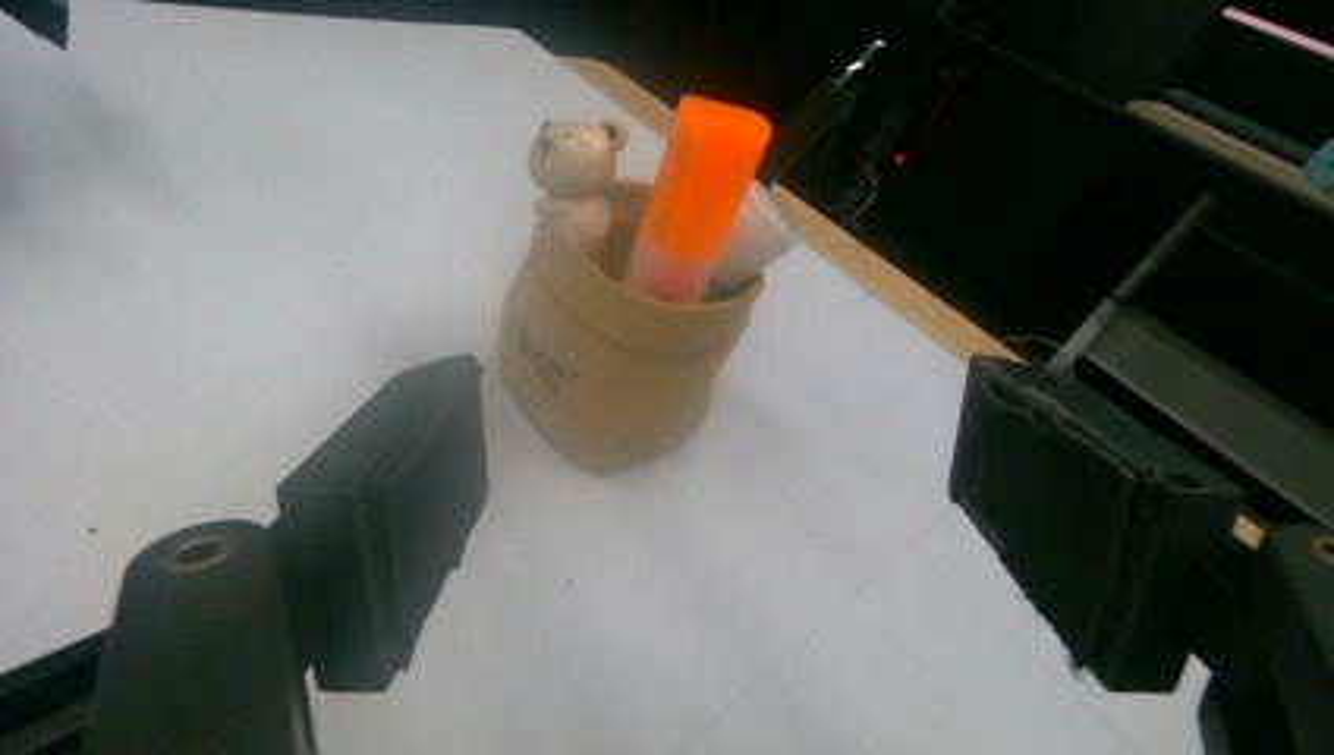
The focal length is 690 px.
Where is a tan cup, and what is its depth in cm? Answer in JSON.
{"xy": [615, 353], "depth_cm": 21.0}
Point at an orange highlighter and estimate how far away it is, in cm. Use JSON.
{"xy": [718, 133], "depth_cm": 17.0}
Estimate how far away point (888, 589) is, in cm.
24.3
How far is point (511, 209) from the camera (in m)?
0.36
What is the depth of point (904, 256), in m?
1.89
